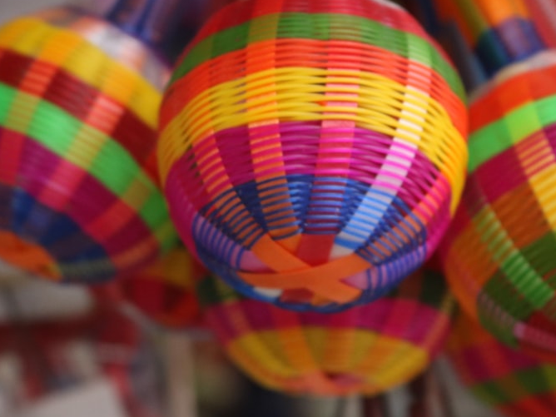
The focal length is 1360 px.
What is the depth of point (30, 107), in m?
0.42
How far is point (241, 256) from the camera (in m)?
0.38
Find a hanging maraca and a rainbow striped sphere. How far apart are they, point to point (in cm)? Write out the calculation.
Hanging maraca: at (333, 339), depth ≈ 44.1 cm
Rainbow striped sphere: at (313, 144), depth ≈ 36.3 cm
Offset across the image ≈ 6.3 cm
Depth offset = 44.1 - 36.3 = 7.8 cm
Distance = √(offset across the image² + depth offset²) = √(6.3² + 7.8²) = 10.0 cm
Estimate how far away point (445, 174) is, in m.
0.38
